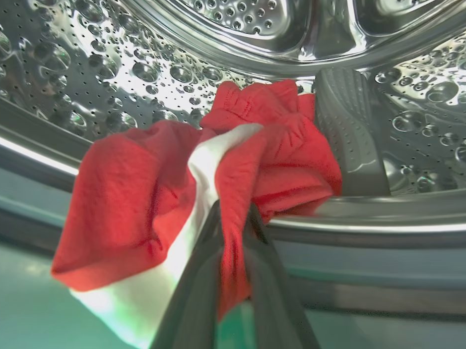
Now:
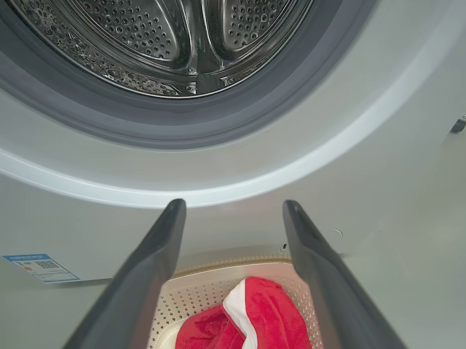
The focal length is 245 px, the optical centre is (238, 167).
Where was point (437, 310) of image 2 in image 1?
out of view
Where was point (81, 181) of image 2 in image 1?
out of view
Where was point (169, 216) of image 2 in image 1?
on the gripper
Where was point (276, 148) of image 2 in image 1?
out of view
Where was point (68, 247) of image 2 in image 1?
out of view
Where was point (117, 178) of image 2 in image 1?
out of view
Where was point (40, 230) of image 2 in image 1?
out of view
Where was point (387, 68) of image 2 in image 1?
out of view
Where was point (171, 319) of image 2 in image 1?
out of view
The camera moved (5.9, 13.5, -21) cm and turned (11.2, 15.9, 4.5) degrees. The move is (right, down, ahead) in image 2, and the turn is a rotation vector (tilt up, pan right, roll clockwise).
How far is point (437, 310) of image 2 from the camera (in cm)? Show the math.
In image 1: out of view, so can't triangulate
Estimated depth: about 40.5 cm
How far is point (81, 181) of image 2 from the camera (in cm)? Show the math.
In image 1: out of view, so can't triangulate
Estimated depth: about 26.2 cm
